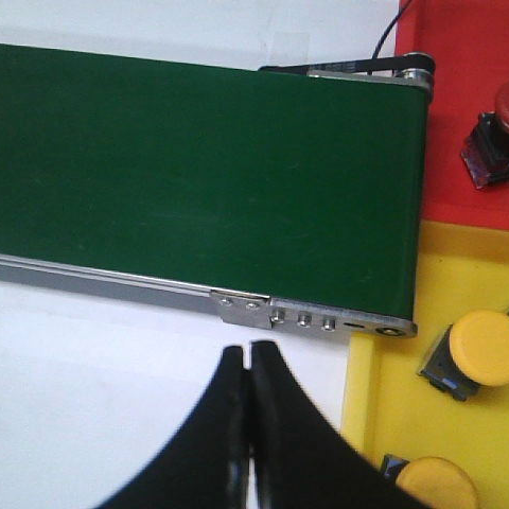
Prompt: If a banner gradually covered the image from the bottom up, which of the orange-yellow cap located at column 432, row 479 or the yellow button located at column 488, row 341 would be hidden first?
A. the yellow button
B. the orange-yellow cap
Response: B

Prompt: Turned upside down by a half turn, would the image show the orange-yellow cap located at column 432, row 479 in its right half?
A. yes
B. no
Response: B

